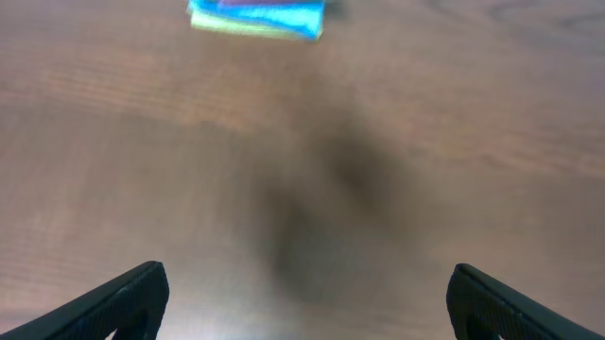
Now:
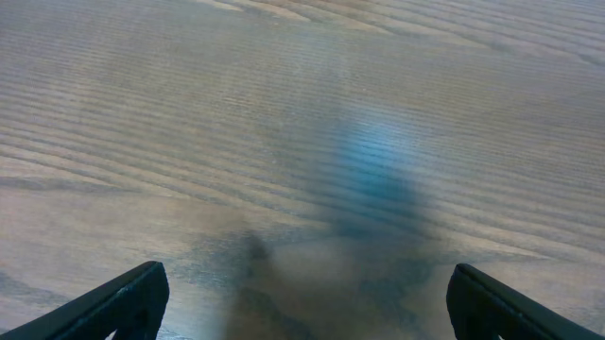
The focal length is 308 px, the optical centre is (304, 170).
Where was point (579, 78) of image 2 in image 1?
[476, 180]
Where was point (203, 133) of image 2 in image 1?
[169, 255]
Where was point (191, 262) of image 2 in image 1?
out of view
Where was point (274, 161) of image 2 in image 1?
[227, 277]
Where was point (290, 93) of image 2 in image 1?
[240, 210]
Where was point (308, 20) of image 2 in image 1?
[257, 131]
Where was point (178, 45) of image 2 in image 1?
[144, 165]
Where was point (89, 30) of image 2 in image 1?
[65, 152]
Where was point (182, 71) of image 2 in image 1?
[150, 192]
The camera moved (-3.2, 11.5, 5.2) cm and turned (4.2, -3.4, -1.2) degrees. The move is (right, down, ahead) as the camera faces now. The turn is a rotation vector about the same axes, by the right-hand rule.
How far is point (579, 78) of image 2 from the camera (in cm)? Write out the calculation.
Same point in image 1: (476, 180)
Lens distortion: small
With the camera's turn undone = (476, 180) rotated by (-4.2, 3.4, 1.2) degrees = (501, 207)
Parallax in y = 207 − 78 = 129 px
Pixels from centre = 207 − 170 = 37 px
Depth = (focal length × move down − pixels from centre × move ahead) ÷ parallax = (308 × 11.5 − 37 × 5.2) ÷ 129 = (3542 − 192.4) ÷ 129 = 3349.6 ÷ 129 = 26.0 cm
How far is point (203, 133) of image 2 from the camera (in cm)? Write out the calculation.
Same point in image 1: (169, 255)
Lens distortion: small
With the camera's turn undone = (169, 255) rotated by (-4.2, 3.4, 1.2) degrees = (186, 275)
Parallax in y = 275 − 133 = 142 px
Pixels from centre = 275 − 170 = 105 px
Depth = (focal length × move down − pixels from centre × move ahead) ÷ parallax = (308 × 11.5 − 105 × 5.2) ÷ 142 = (3542 − 546) ÷ 142 = 2996 ÷ 142 = 21.1 cm
